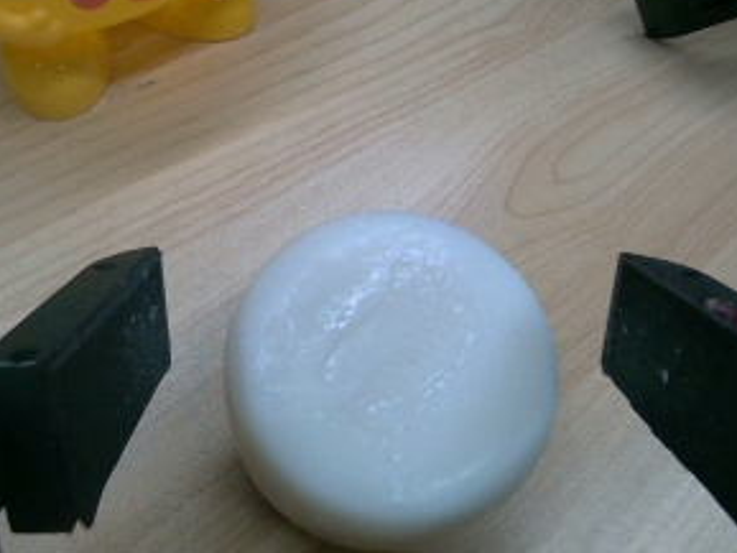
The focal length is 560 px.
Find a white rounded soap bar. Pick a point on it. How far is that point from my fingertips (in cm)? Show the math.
Where the fingertips would meet: at (379, 284), depth ~ 11.4 cm
White rounded soap bar: at (394, 355), depth ~ 10.1 cm
Ahead = object depth - fingertip depth = 10.1 - 11.4 = -1.3 cm
Right of the fingertips ~ 0.2 cm
Down from the fingertips ~ 1.2 cm
Straight-line distance = sqrt(ahead**2 + right**2 + down**2) = sqrt((-1.3)**2 + 0.2**2 + 1.2**2) = 1.8 cm
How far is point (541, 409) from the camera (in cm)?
9.9
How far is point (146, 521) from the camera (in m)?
0.117
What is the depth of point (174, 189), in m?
0.161
